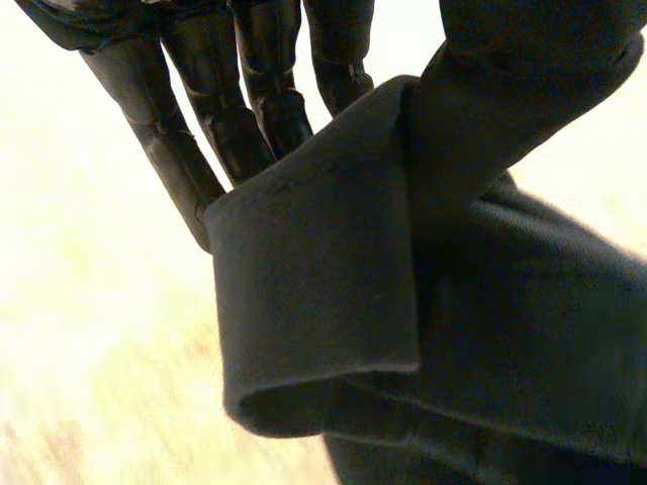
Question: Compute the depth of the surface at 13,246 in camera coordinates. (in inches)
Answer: 20.6 inches

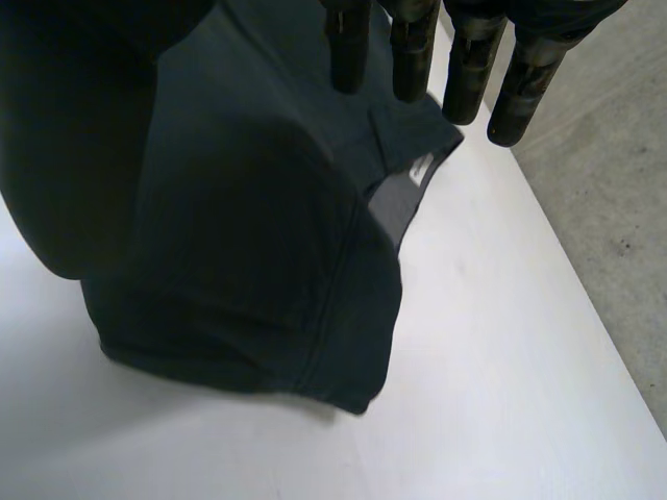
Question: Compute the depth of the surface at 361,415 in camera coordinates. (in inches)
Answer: 9.1 inches

